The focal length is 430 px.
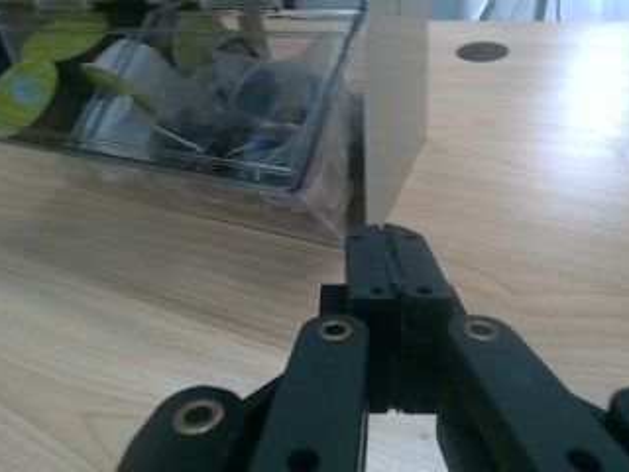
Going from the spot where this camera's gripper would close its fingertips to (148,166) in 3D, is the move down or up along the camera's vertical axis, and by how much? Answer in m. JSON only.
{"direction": "up", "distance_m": 0.039}

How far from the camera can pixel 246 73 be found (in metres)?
0.250

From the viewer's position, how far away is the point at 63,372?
22.2 cm

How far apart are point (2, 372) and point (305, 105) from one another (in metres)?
0.206

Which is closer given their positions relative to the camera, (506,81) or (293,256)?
(293,256)

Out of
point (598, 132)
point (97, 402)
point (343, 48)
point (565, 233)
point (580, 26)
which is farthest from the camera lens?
point (580, 26)

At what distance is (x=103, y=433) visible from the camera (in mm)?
195

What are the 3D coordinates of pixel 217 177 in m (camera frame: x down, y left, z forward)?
(-0.025, 0.042, 0.188)

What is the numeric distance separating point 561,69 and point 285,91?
0.884ft

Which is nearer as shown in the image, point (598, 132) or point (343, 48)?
point (343, 48)

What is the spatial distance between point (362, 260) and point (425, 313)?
0.021 m

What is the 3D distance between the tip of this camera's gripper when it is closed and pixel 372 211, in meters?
0.129

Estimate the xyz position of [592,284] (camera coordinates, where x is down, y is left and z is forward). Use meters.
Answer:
(0.024, -0.138, 0.202)

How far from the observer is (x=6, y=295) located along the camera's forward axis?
0.272 m

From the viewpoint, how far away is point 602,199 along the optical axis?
0.241m

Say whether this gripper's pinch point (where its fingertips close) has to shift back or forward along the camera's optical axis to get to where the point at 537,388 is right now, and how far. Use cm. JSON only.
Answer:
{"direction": "back", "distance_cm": 5.6}

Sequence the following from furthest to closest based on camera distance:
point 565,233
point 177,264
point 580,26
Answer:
point 580,26 > point 177,264 > point 565,233

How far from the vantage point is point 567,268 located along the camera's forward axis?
0.211 metres

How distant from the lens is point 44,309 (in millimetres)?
257

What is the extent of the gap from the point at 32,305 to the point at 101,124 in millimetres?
113

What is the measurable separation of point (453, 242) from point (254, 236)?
12.0 cm

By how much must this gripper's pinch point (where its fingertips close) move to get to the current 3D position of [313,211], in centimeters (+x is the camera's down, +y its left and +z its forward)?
(-1.8, 1.7, 9.3)

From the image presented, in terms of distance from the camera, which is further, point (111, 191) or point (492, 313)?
point (111, 191)

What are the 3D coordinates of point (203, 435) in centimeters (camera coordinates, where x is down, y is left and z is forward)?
(2.4, 1.3, 5.3)

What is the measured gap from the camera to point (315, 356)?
65mm

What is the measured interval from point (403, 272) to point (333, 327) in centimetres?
2.2

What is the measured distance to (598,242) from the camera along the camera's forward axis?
0.717 ft
